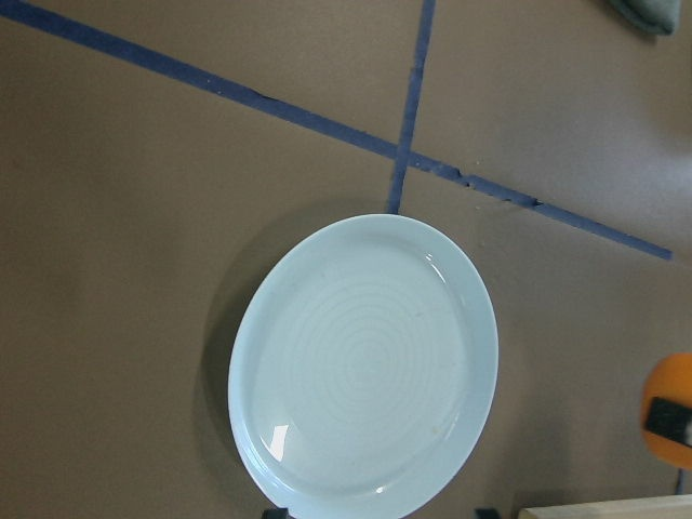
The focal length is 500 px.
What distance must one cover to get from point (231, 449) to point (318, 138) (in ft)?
0.606

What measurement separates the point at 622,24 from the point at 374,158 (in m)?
0.294

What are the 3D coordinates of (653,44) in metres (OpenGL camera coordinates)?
(0.286, 0.203, -0.466)

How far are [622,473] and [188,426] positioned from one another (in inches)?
15.78

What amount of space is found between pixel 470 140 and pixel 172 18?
0.208 meters

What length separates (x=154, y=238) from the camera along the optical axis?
0.256 m

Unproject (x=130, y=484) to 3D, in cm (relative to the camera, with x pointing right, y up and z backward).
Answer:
(-10.9, -11.3, -25.4)

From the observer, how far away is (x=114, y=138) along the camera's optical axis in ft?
0.808

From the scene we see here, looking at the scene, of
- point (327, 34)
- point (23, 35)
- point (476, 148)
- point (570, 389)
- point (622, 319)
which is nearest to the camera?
point (23, 35)

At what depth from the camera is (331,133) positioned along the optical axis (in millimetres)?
304

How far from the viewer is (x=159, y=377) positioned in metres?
0.260

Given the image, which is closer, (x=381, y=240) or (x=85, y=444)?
(x=85, y=444)

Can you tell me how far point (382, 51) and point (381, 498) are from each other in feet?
0.934

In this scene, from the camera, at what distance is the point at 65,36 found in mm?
235

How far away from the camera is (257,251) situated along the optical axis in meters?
0.284

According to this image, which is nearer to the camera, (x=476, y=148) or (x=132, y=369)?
(x=132, y=369)

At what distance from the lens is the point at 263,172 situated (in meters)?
0.284

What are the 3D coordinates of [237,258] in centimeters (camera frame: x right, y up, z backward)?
(-6.0, 0.2, -27.8)

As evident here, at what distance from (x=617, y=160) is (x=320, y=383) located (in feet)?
1.094

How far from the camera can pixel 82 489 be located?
0.243 metres

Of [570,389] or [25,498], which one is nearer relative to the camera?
[25,498]

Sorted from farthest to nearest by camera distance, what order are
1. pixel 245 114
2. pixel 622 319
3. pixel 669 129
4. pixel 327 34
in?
pixel 669 129 → pixel 622 319 → pixel 327 34 → pixel 245 114

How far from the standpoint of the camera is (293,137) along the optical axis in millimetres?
292
